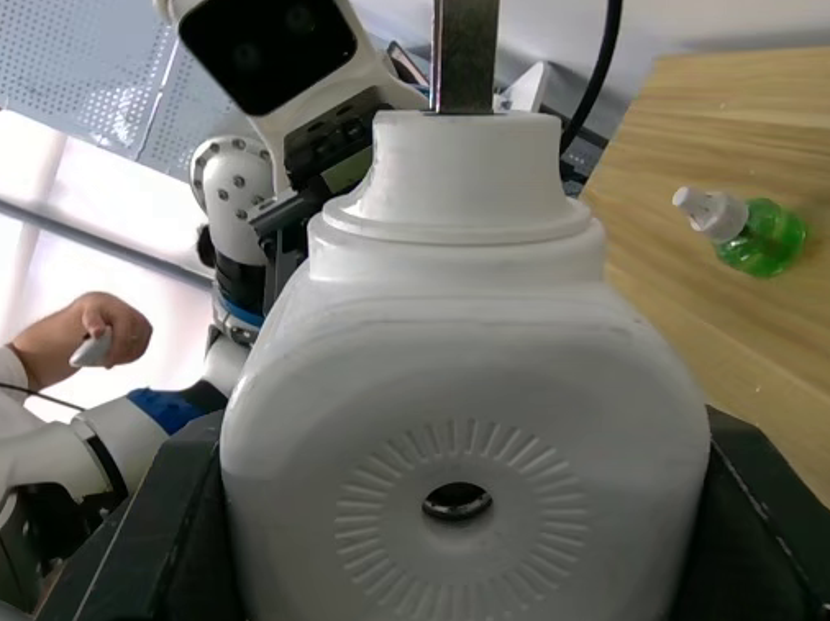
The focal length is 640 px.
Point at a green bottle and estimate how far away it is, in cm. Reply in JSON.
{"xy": [755, 235], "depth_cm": 39.1}
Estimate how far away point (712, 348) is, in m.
0.442
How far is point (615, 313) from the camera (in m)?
0.068
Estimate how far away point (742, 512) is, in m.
0.067
